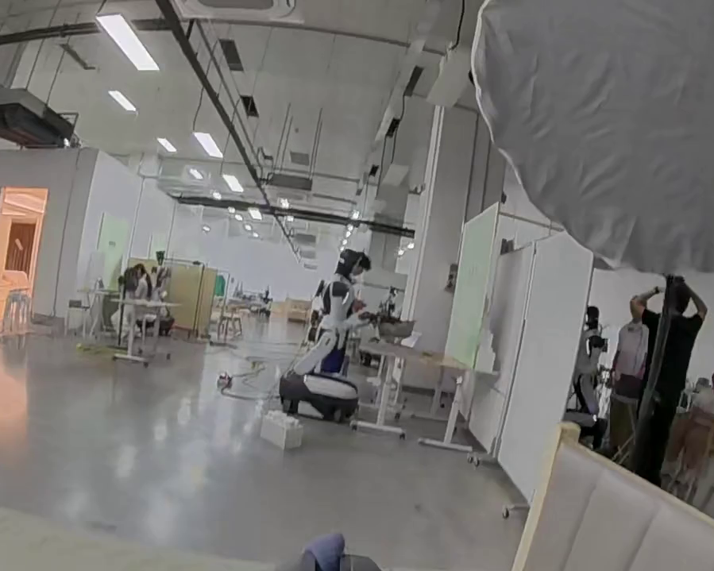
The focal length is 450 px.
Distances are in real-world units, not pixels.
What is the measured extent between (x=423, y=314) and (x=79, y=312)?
500.4 centimetres

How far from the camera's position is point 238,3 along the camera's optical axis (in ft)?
10.020

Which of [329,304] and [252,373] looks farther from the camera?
[252,373]

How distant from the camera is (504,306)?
378.0 centimetres

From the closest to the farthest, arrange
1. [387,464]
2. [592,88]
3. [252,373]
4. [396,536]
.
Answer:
[592,88], [396,536], [387,464], [252,373]

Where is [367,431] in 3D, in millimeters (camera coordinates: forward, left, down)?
(3749, -97, 1255)

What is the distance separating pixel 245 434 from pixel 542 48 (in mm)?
3042

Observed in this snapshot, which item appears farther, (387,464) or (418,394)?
(418,394)

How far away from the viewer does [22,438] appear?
2137mm

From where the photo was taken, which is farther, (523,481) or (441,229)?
(441,229)

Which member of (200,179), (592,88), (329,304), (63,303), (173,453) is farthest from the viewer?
(200,179)

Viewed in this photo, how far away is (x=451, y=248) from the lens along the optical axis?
19.440 feet

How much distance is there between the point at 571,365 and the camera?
7.685 feet

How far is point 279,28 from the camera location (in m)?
5.910

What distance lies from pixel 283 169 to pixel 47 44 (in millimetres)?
4642

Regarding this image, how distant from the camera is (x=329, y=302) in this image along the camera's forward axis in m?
3.941

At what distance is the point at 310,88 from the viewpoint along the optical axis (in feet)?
22.832

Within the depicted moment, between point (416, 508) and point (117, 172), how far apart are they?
22.840 feet

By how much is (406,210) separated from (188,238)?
11.716ft

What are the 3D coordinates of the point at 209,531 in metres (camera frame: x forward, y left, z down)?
(1.651, 0.632, 1.034)

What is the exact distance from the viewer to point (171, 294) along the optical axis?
6561 millimetres

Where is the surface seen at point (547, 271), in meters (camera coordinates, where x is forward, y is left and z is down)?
(3.000, -1.327, -0.129)

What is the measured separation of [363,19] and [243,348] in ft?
16.490
